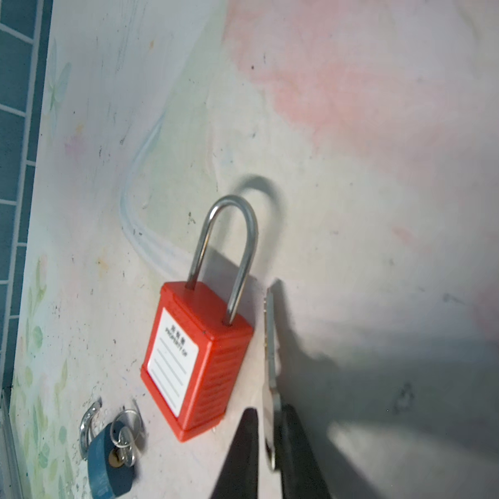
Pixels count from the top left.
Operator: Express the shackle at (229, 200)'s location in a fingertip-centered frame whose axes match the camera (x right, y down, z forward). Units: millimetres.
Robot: (-13, -72, 13)
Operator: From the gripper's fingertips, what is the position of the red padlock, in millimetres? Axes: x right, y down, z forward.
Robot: (-21, -26, 4)
